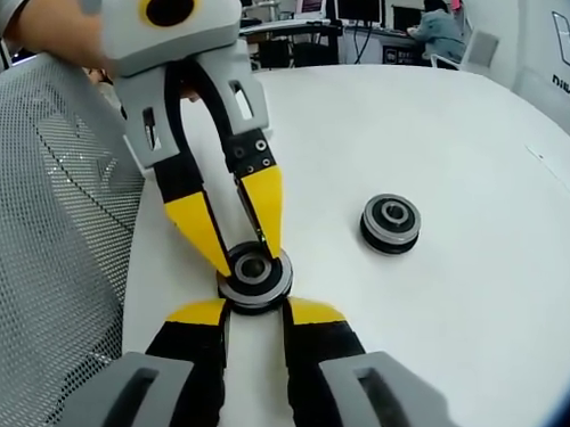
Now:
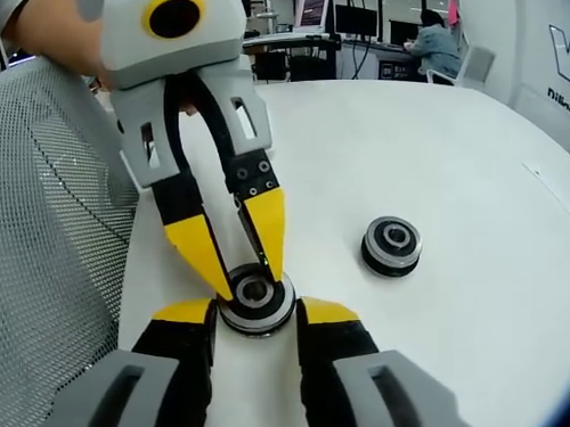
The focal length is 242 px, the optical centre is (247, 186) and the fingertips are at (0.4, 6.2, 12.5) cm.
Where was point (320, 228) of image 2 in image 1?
[319, 206]
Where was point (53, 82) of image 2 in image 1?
[56, 77]
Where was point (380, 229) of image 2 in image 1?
[378, 206]
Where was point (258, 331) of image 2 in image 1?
[256, 307]
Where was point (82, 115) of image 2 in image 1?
[86, 107]
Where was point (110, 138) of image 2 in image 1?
[113, 127]
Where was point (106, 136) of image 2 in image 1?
[110, 125]
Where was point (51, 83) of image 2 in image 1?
[55, 78]
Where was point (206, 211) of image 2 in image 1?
[206, 190]
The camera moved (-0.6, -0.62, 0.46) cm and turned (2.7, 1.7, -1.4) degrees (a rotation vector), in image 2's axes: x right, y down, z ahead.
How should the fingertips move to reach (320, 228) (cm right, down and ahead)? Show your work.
Same point in image 1: (319, 206)
Lens distortion: small
Corrected for the turn = (319, 206) rotated by (-2.7, -1.7, 1.4) degrees = (311, 219)
Shift in x = 311 - 320 = -9 px, too small to triangulate
Depth ≈ 17.1 cm
Right of the camera ≈ 5.4 cm
Down from the camera ≈ 3.1 cm
Offset = (right, down, depth) - fingertips = (5.4, 3.1, 17.1) - (0.4, 6.2, 12.5) = (5.0, -3.1, 4.6) cm
Is that point where the fingertips would close? no
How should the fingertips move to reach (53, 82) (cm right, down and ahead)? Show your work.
Same point in image 1: (56, 77)
Lens distortion: too large to triangulate
Depth ≈ 16.0 cm
Right of the camera ≈ -18.7 cm
Down from the camera ≈ -10.0 cm
Offset = (right, down, depth) - fingertips = (-18.7, -10.0, 16.0) - (0.4, 6.2, 12.5) = (-19.1, -16.2, 3.5) cm
Is that point where the fingertips would close? no
